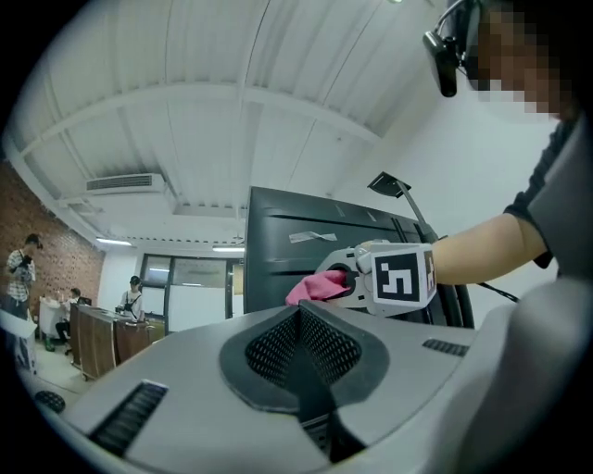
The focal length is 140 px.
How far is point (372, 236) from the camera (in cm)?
40.2
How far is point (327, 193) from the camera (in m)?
2.171
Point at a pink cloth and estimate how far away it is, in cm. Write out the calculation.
Position in the image: (324, 285)
Opposite edges: (290, 292), (344, 281)
Size in the image = √((344 − 290)² + (292 − 281)²) = 55 px
Actual size ≈ 8.9 cm
Distance from the camera = focal length × actual size ÷ size in the image = 140 × 8.9 ÷ 55 = 22.7 cm
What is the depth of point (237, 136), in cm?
117.9
